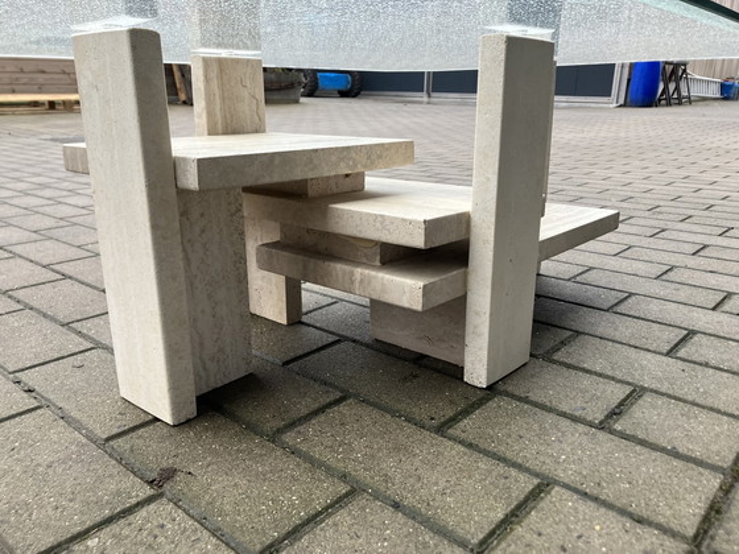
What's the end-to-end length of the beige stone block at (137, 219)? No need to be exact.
~340 mm

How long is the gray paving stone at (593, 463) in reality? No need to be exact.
~218 mm

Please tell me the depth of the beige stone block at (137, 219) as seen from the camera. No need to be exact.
~862 mm

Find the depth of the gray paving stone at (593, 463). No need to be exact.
~853 mm

